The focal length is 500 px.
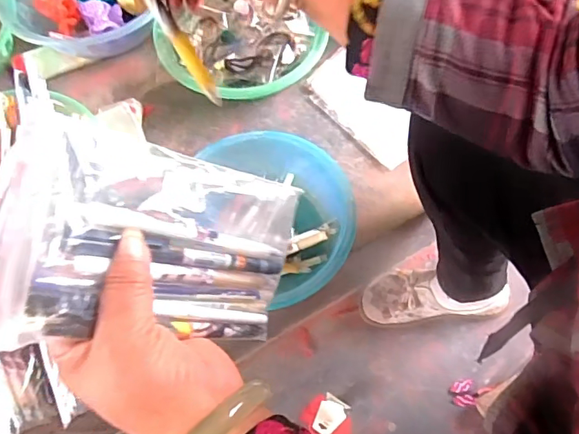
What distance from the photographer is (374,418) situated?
728mm

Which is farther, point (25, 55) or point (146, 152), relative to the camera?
point (25, 55)

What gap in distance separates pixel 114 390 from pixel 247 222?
0.427ft

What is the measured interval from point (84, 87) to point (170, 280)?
23.15 inches

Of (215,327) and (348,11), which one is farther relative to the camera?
(348,11)

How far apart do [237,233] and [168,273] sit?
52mm

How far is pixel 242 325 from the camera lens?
33.2cm

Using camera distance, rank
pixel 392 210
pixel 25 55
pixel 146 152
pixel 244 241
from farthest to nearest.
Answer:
pixel 25 55, pixel 392 210, pixel 244 241, pixel 146 152

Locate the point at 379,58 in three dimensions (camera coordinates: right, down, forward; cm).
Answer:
(6.6, -11.3, 35.5)

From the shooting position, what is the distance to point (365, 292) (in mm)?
784

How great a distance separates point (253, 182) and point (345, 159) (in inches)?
15.36

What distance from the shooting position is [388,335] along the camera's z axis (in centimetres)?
78.5

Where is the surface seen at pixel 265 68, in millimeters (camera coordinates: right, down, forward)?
(-28, -201, 698)

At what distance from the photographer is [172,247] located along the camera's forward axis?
298mm

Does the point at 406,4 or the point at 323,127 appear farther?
the point at 323,127

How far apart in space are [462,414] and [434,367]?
0.08m

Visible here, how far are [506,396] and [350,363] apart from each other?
0.42 meters

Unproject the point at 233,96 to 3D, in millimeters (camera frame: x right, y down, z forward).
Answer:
(-71, -159, 689)

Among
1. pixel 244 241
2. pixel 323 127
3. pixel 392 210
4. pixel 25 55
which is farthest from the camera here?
pixel 25 55

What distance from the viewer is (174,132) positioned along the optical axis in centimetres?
74.8

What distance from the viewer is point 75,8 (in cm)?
79.1

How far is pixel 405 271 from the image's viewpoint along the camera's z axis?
77.1cm

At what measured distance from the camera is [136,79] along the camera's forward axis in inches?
31.24
